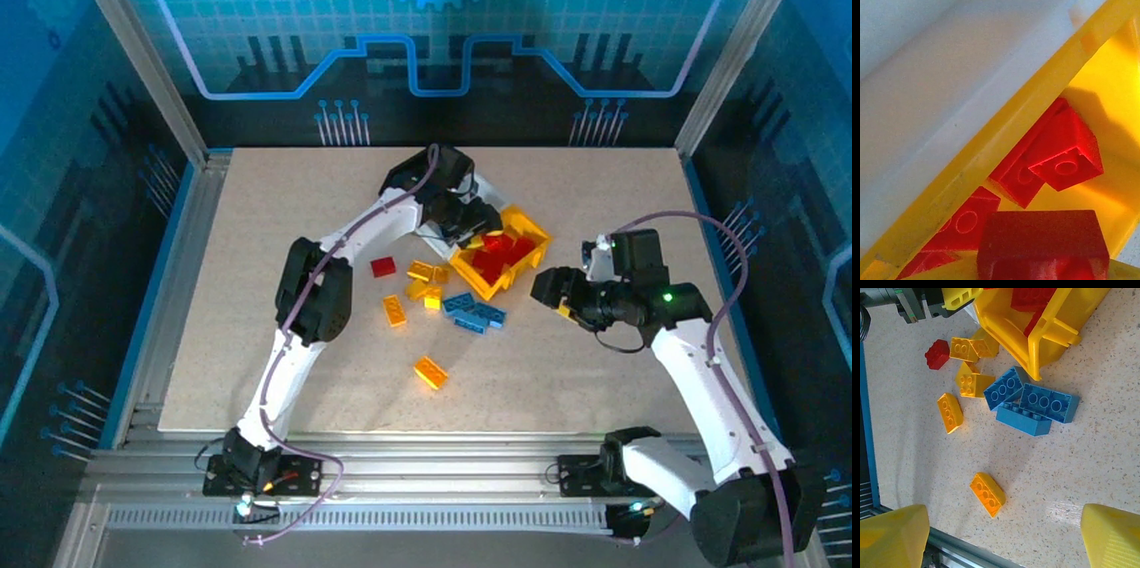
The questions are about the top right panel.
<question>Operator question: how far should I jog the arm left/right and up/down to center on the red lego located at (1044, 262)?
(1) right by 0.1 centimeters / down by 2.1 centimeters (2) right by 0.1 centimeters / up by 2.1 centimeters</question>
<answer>2</answer>
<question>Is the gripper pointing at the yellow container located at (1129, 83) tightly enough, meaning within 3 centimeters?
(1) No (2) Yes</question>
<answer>1</answer>
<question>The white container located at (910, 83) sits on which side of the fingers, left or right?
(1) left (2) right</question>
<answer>1</answer>
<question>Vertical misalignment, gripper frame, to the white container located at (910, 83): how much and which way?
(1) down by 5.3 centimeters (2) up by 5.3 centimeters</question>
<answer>2</answer>
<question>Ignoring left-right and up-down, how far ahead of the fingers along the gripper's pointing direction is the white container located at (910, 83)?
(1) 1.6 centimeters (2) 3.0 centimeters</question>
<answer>2</answer>
